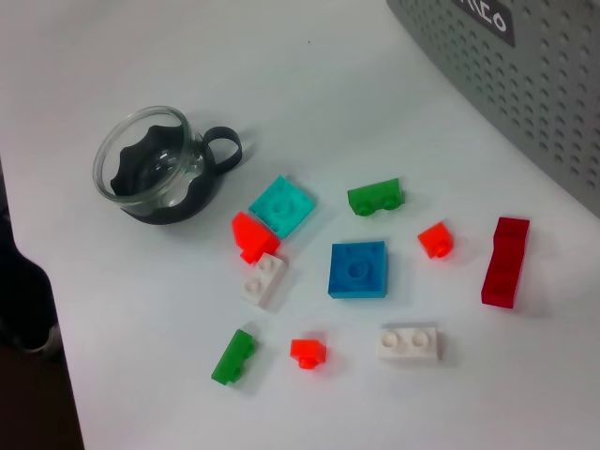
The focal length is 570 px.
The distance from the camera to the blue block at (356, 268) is 32.9 cm.
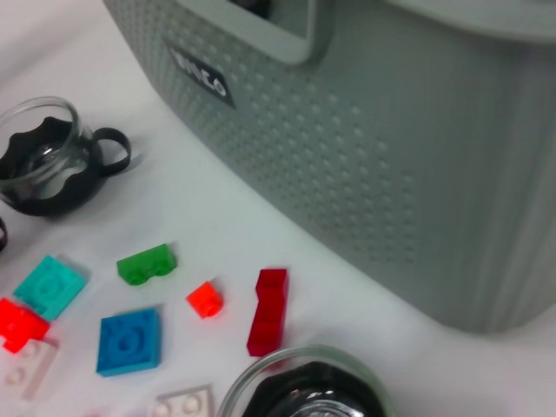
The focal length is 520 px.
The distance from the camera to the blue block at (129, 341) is 29.2 cm.
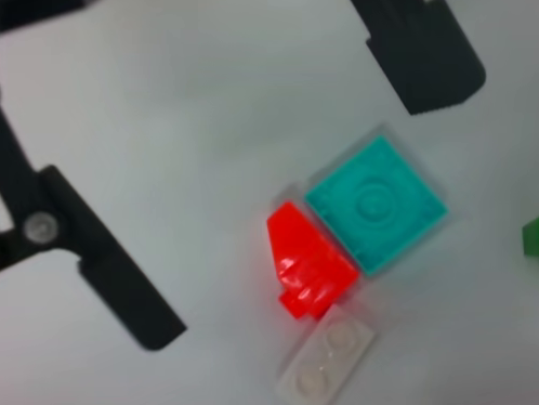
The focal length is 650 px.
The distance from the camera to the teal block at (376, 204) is 20.4 cm.
